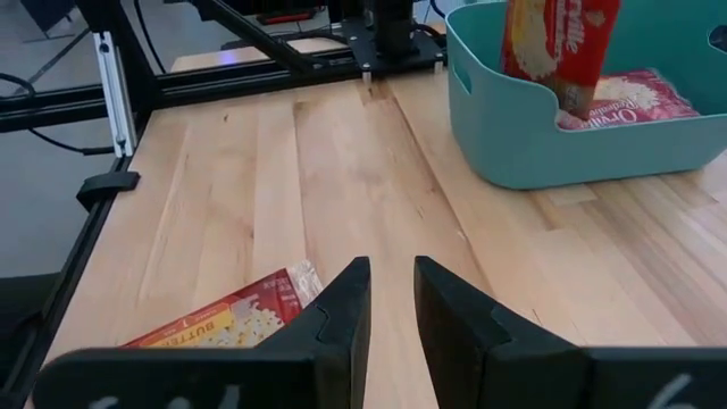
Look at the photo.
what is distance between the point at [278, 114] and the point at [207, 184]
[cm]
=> 14.6
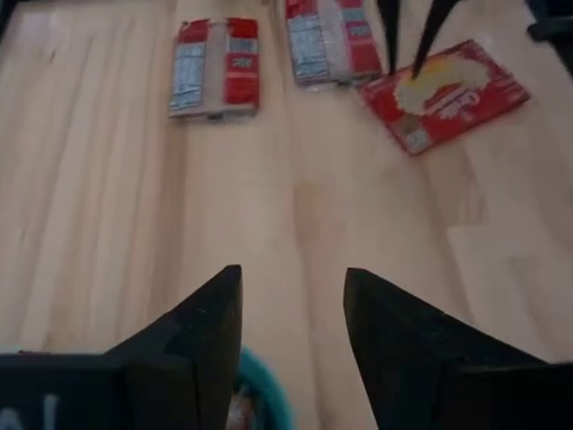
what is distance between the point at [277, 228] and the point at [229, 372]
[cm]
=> 28.9
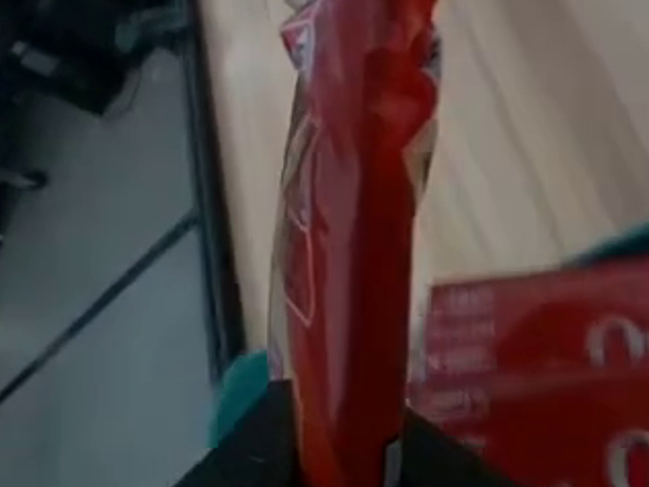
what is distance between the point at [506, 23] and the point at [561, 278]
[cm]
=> 21.3
